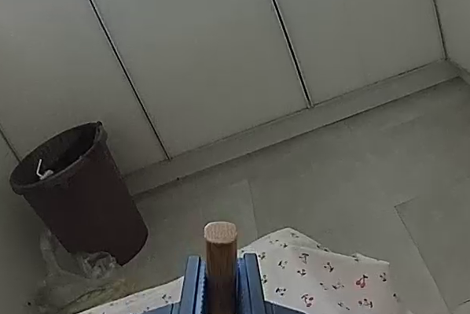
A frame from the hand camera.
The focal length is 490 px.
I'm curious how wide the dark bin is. ~21.4cm.
